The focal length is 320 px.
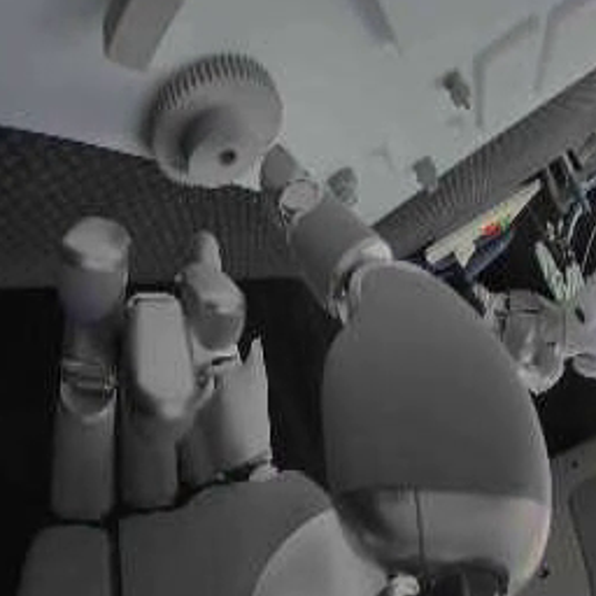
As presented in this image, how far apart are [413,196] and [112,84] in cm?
35.2

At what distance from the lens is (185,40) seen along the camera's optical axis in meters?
0.092

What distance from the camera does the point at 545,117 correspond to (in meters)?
0.304

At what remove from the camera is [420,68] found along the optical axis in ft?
0.513

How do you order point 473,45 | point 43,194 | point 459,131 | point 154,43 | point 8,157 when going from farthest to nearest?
point 459,131
point 473,45
point 43,194
point 8,157
point 154,43

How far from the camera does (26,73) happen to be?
0.069 m

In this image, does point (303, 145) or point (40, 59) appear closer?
point (40, 59)

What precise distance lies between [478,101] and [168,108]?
232mm

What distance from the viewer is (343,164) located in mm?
225

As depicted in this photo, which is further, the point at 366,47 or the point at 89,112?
the point at 366,47

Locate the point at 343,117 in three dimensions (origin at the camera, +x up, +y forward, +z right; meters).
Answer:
(0.086, 0.174, 0.028)

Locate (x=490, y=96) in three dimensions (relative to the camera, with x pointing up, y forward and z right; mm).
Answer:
(125, 201, 152)

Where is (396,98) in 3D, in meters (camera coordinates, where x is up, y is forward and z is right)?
(0.100, 0.176, 0.063)

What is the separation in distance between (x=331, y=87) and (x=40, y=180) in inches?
5.84

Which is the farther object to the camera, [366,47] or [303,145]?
[303,145]

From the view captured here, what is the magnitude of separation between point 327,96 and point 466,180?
0.347m

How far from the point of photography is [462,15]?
12.2 centimetres

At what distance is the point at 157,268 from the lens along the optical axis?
0.244m

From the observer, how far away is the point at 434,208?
0.468 meters

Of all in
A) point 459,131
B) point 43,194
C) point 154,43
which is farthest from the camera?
point 459,131

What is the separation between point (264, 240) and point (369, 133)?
134 millimetres

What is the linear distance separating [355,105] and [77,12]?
14.6cm

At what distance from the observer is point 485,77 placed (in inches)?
6.84
